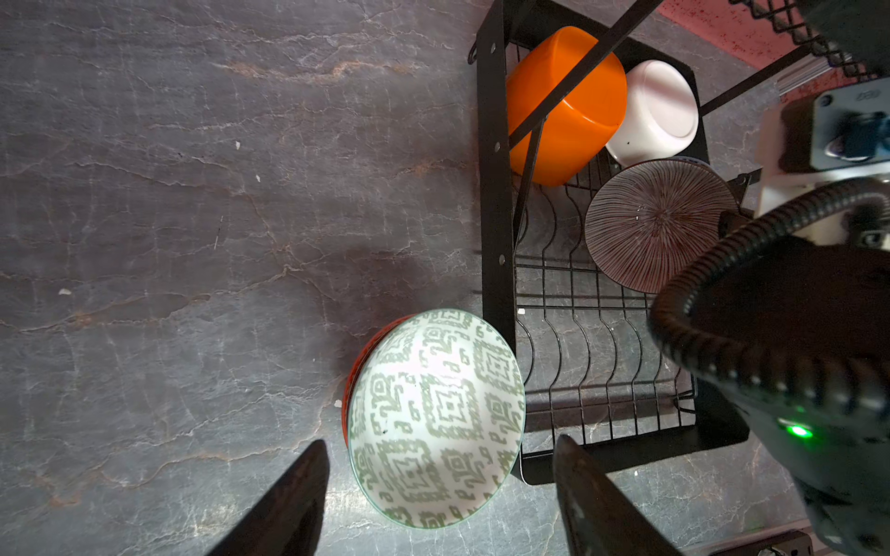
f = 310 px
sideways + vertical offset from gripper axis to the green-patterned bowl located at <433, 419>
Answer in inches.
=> left by 0.2 inches / down by 3.7 inches
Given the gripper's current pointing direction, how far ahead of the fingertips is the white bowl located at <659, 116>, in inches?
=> 12.0 inches
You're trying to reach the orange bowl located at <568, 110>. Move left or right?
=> right
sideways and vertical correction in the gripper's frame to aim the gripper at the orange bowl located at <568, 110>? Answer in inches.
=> right by 4.0 inches / up by 3.4 inches
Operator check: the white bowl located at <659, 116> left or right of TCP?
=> right
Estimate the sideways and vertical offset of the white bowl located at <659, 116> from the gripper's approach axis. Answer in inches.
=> right by 9.1 inches / up by 3.2 inches
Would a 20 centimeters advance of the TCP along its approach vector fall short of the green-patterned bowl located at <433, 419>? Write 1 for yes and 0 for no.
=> 0
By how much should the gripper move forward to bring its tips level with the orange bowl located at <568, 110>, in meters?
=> 0.213 meters
